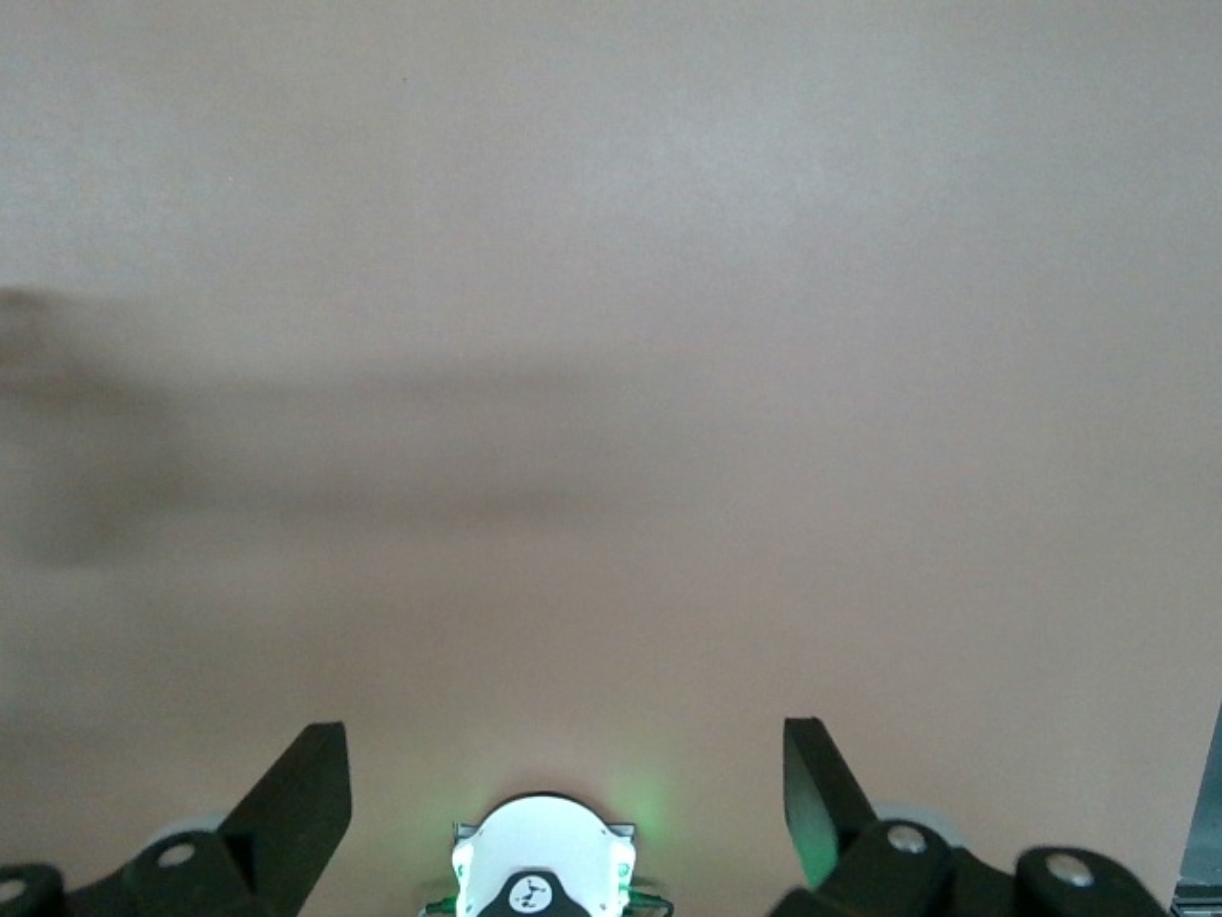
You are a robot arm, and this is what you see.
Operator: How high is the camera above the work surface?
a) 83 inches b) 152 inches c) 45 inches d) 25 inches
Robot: d
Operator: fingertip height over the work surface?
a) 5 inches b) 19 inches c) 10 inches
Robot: b
